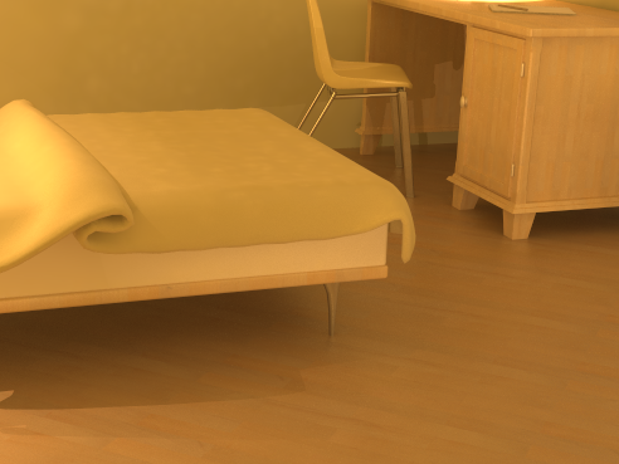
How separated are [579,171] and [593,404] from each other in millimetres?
1464

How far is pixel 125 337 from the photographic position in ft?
9.49

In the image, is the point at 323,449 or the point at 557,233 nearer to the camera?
the point at 323,449

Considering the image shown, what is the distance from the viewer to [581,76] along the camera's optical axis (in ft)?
12.5

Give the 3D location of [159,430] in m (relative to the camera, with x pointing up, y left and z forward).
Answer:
(-0.43, 0.33, 2.39)

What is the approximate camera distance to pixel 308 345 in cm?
289

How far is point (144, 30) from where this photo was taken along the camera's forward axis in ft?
15.4

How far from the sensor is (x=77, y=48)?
4620mm

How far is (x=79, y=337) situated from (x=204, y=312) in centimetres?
37

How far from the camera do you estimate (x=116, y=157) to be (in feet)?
9.80

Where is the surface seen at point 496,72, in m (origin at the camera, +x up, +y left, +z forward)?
(0.55, -0.65, 3.89)

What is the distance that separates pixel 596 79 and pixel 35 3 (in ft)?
7.28

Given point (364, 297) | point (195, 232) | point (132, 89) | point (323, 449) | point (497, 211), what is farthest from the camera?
point (132, 89)

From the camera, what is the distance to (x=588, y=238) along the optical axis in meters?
3.92

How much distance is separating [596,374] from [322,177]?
2.77 ft

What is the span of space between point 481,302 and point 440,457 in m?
0.98

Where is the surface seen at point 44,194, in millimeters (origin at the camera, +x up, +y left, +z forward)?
(86, 607, 2565)

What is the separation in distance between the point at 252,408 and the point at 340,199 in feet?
1.88

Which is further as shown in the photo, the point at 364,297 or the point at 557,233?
the point at 557,233

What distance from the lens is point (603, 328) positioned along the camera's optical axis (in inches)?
121

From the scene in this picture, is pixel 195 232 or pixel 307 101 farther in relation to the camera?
pixel 307 101

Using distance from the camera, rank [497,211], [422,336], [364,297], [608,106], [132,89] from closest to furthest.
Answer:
1. [422,336]
2. [364,297]
3. [608,106]
4. [497,211]
5. [132,89]

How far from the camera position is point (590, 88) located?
3.82m
